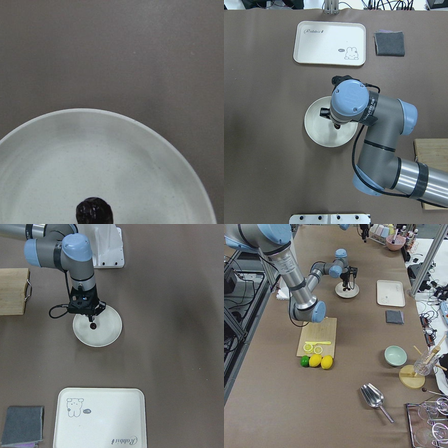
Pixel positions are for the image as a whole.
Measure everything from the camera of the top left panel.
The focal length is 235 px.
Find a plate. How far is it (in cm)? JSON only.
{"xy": [24, 168], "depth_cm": 20.8}
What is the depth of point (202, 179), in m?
0.199
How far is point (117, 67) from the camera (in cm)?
22.4
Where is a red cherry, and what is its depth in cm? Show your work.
Position in the image: (95, 216)
Opposite edges: (77, 222), (111, 210)
Apparent span = √((111 − 77)² + (222 − 210)²) = 36 px
Physical span ≈ 2.5 cm
Depth = focal length × physical span / apparent span = 235 × 2.5 / 36 = 16.3 cm
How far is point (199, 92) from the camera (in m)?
0.211
